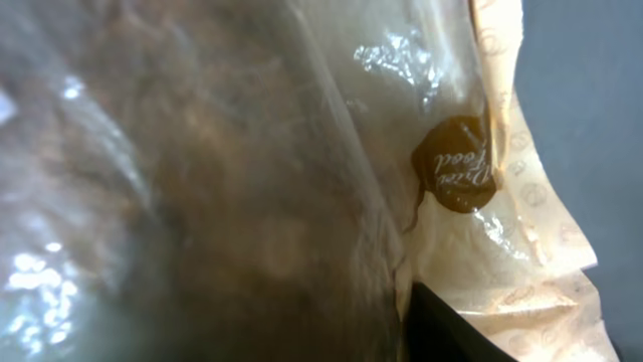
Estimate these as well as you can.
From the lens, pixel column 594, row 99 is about 0.108 m away.
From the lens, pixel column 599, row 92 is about 0.107 m away.
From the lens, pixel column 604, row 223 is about 0.125 m away.
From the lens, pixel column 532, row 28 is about 0.102 m away.
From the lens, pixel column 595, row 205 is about 0.122 m away.
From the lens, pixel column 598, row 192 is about 0.121 m away.
